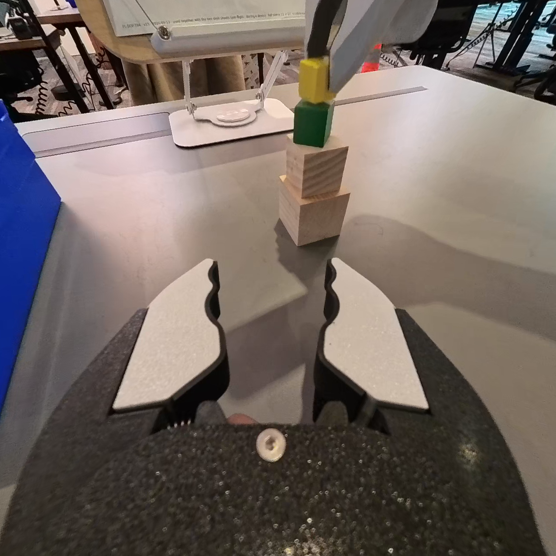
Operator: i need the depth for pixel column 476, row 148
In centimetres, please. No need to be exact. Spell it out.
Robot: thirty-seven centimetres
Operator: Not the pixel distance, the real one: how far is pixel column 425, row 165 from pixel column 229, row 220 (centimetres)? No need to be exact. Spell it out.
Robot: twenty-nine centimetres
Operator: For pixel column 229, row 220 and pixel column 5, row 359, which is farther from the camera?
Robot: pixel column 229, row 220
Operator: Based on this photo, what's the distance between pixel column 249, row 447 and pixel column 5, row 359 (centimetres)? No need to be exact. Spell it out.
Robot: twenty-two centimetres
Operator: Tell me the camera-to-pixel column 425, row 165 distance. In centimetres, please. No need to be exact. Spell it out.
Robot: thirty-four centimetres
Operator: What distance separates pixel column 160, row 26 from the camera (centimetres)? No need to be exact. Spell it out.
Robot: twenty-seven centimetres
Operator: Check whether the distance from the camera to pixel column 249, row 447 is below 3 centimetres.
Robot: no
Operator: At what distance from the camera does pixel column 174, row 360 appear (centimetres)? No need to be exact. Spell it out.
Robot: seven centimetres
